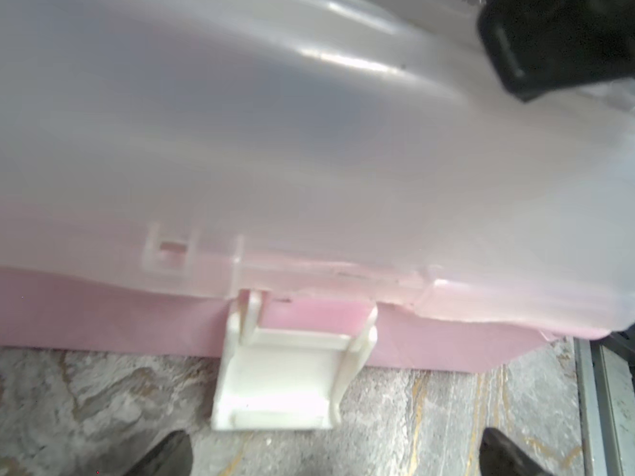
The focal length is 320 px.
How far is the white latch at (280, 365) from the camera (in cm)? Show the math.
Actual size: about 4.6 cm
Edge pixels: (221, 359), (357, 373)
Apparent size = sqrt((357 - 221)^2 + (373 - 359)^2) = 137 px
Depth = focal length * actual size / apparent size = 320 * 4.6 / 137 = 10.7 cm
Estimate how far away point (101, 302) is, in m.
0.095
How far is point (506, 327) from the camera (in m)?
0.126
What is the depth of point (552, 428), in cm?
17.1
